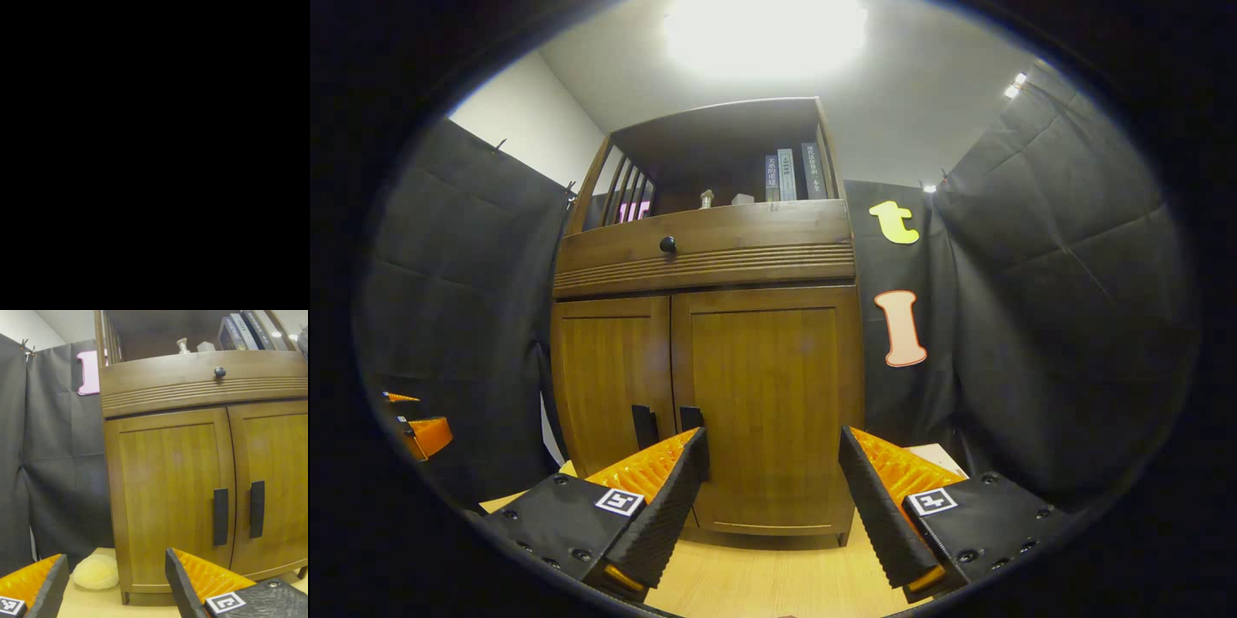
Q: please estimate depth for the small round black knob at (219, 372)
Answer in mm. Digits only.
A: 357
Q: Point (192, 414) and the small round black knob at (219, 372): distance (mm)? Digits only.
A: 110
Q: Which of the two, point (153, 501) or point (12, 487), is further from the camera?
A: point (12, 487)
Q: What is the depth value of point (144, 440) (mm)? Digits only.
A: 378
